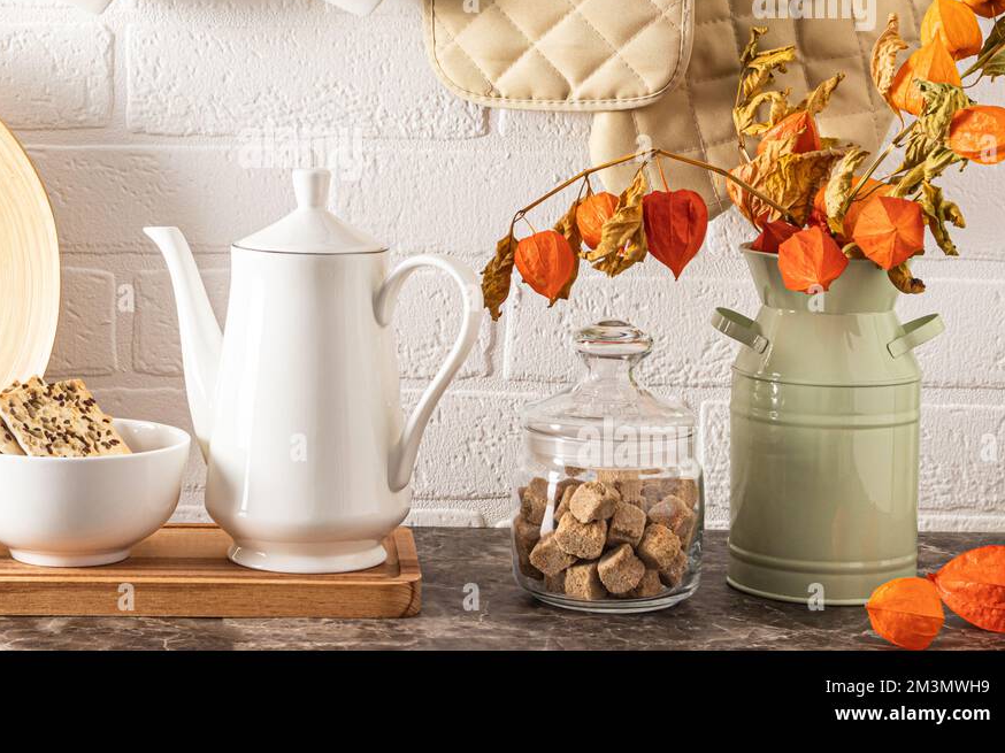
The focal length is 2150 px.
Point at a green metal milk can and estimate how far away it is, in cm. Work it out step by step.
Location: (822, 438)
Endpoints: (819, 602), (852, 261)
Size in the image = √((852 − 819)² + (602 − 261)²) = 343 px
True size ≈ 19.5 cm
Depth = focal length × true size / size in the image = 2150 × 19.5 / 343 = 122.2 cm
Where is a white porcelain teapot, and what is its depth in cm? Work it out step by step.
Location: (306, 385)
Endpoints: (300, 170), (313, 570)
Size in the image = √((313 − 300)² + (570 − 170)²) = 400 px
True size ≈ 23.0 cm
Depth = focal length × true size / size in the image = 2150 × 23.0 / 400 = 123.6 cm
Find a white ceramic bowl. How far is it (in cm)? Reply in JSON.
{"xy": [75, 496], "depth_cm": 119.6}
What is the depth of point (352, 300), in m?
1.233
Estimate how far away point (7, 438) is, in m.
1.218
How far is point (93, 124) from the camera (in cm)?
140.8
